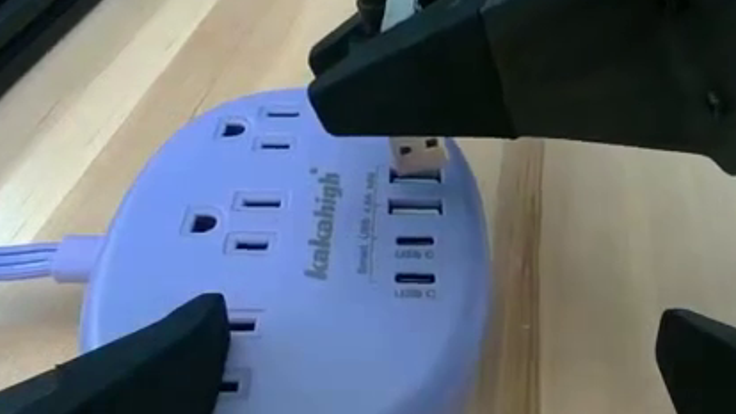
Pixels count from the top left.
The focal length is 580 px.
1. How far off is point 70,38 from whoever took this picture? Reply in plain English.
Point 70,38 sits 24.6 cm from the camera.
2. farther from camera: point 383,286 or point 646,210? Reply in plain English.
When point 383,286 and point 646,210 are compared by camera distance, the farther is point 646,210.
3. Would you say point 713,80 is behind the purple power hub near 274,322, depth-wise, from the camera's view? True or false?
False.
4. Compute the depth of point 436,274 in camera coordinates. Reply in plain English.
The camera sees point 436,274 at a depth of 11.9 cm.
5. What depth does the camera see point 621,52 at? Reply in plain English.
Point 621,52 is at a depth of 9.7 cm.
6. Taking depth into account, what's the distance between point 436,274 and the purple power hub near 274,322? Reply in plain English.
The vector from point 436,274 to the purple power hub near 274,322 has a length of 3.4 cm.
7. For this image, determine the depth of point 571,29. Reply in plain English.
The scene depth at point 571,29 is 9.6 cm.
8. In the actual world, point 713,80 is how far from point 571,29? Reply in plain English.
A string stretched from point 713,80 to point 571,29 would measure 2.5 cm.
